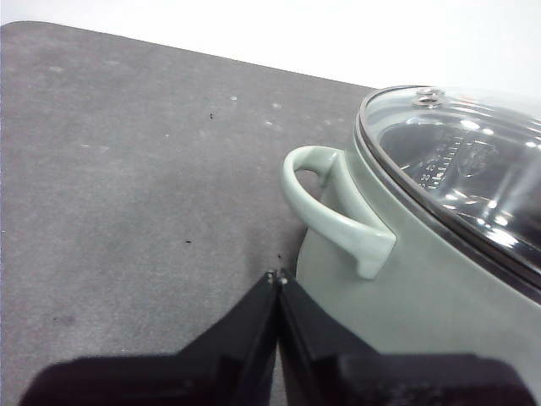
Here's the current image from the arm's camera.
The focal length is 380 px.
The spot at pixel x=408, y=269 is 11.3 cm above the work surface.
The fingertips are 11.6 cm off the work surface.
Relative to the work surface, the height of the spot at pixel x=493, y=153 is 11.4 cm.
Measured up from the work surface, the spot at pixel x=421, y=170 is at 9.5 cm.
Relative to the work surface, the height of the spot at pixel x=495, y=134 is 12.8 cm.
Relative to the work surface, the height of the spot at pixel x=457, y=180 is 8.7 cm.
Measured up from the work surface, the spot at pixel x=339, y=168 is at 11.9 cm.
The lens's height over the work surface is 21.3 cm.
